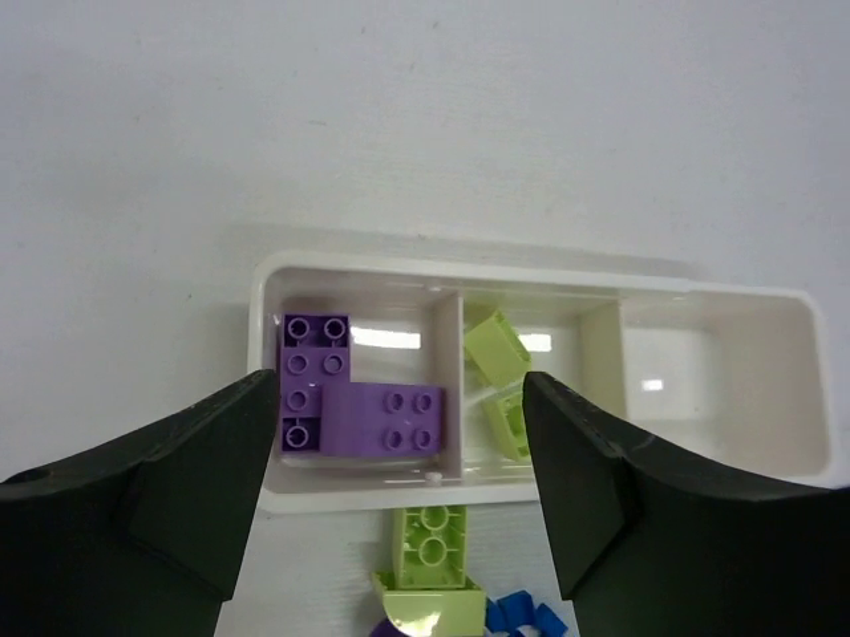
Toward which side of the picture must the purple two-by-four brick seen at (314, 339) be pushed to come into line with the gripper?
Right
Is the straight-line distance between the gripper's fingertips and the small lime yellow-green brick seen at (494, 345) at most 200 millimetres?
Yes
